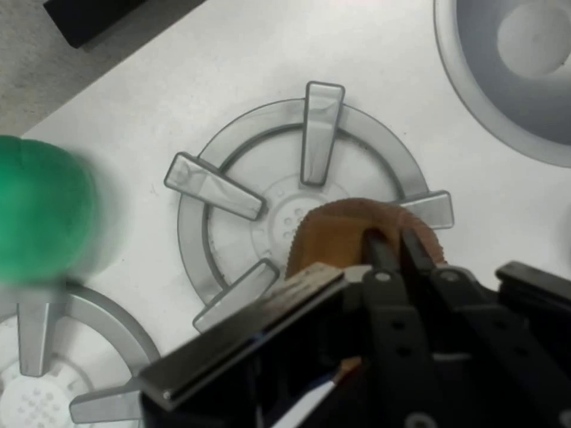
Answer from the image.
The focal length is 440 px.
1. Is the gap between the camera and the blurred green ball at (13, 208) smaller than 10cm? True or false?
False.
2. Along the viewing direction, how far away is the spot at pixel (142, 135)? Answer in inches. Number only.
9.3
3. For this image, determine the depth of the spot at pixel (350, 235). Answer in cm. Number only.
17.2
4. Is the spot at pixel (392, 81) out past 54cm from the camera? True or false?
False.
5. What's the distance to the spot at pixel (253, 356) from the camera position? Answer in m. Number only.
0.095
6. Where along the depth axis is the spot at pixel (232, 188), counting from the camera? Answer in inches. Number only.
8.2
